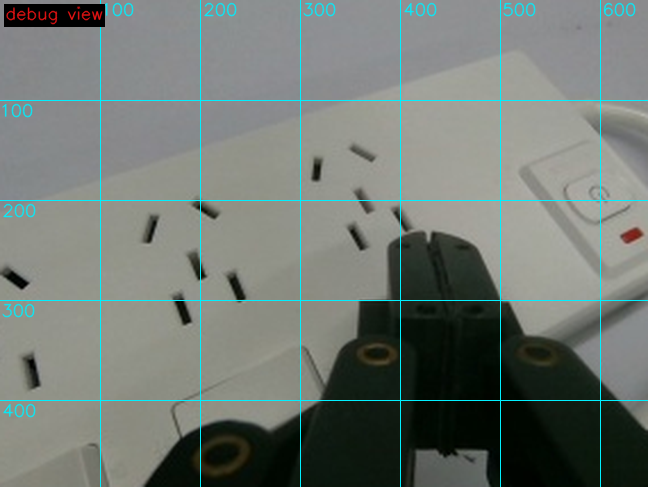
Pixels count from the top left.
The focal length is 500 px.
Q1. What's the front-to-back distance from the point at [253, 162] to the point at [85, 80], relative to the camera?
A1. about 50 mm

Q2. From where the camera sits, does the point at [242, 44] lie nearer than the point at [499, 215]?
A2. nope

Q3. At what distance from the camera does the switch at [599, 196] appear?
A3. about 126 mm

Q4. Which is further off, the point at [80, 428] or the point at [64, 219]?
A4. the point at [64, 219]

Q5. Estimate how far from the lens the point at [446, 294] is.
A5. about 82 mm

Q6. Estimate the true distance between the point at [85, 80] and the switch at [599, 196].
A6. about 175 mm

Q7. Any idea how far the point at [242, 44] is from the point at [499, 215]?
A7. about 125 mm

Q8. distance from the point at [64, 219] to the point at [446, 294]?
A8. about 95 mm

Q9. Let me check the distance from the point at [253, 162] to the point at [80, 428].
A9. about 73 mm

